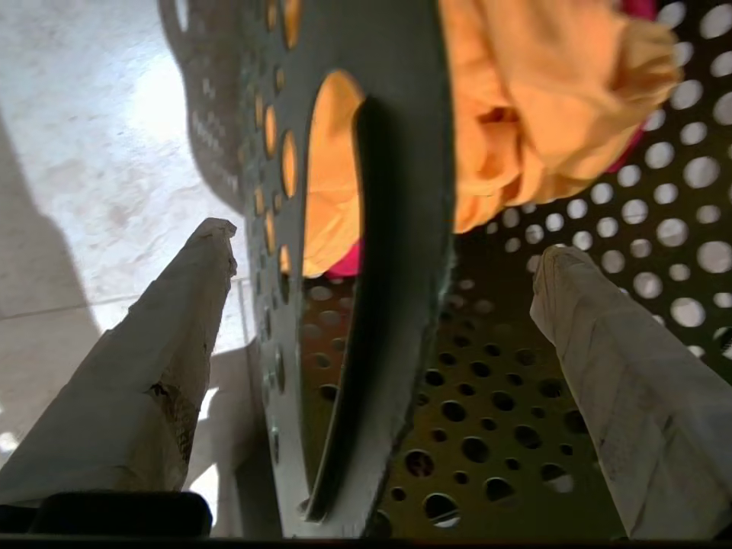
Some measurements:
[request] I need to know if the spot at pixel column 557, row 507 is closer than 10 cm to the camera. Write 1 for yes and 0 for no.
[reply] 0
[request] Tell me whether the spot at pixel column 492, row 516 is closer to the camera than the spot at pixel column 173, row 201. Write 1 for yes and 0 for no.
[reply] 1
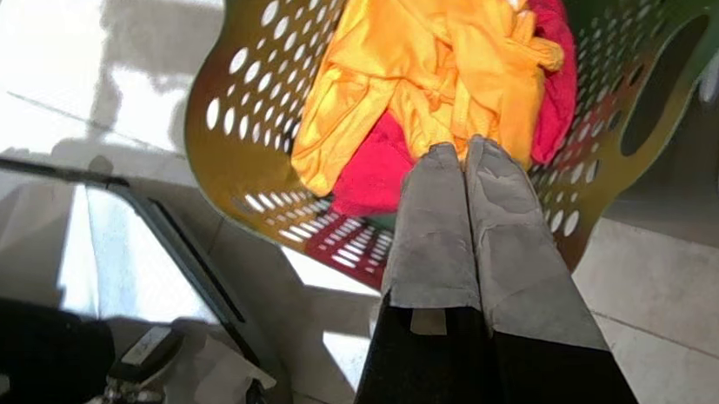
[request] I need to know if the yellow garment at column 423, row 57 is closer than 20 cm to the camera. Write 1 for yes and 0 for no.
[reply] 0
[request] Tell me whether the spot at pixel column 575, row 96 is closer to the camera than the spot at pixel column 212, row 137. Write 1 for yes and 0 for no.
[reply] 0
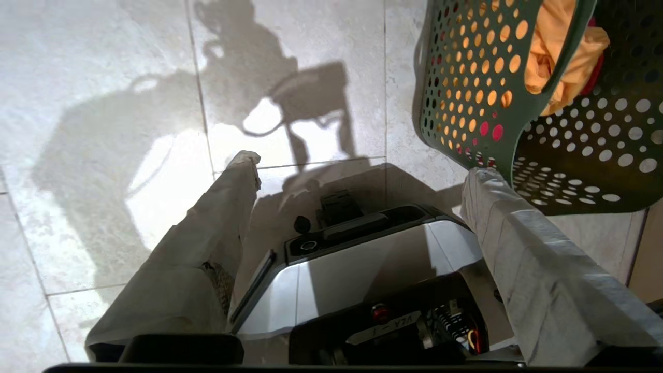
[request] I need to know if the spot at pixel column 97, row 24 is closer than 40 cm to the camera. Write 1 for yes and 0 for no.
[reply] 0
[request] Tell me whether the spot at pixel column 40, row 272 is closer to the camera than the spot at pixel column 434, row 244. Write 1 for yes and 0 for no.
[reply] 0
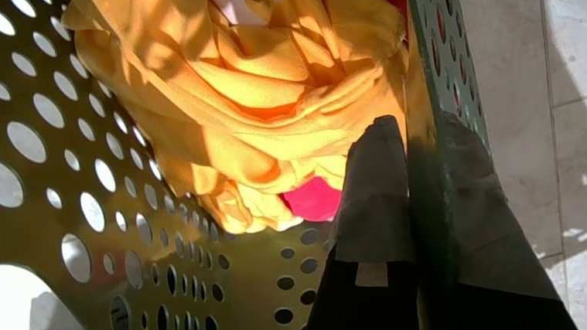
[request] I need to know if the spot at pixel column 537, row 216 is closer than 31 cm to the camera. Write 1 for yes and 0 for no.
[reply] 0
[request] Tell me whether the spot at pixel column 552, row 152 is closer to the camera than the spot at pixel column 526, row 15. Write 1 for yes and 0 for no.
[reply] 0
